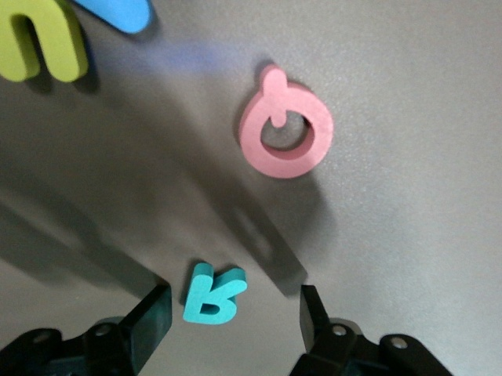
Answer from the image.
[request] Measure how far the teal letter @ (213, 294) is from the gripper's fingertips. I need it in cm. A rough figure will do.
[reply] 3 cm
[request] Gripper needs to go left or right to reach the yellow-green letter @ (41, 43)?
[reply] Left
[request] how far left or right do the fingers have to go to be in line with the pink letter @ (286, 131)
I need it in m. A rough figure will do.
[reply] Right 0.02 m
